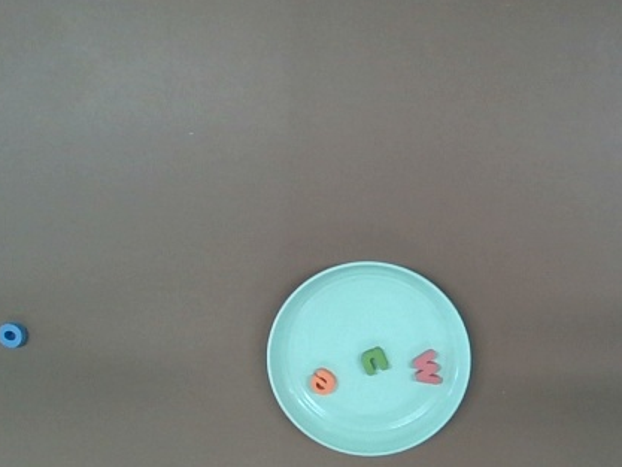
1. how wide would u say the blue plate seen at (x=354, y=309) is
7.8 inches.
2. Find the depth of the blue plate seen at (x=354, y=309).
22.6 inches.
